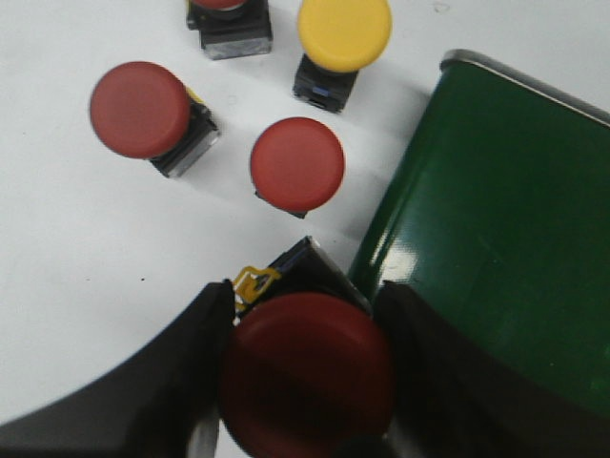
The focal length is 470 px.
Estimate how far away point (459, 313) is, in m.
0.191
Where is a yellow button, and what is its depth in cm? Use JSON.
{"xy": [344, 33], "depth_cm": 18.6}
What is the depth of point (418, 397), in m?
0.092
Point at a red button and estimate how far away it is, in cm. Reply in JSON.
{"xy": [138, 109], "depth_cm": 18.3}
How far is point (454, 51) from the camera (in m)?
0.199
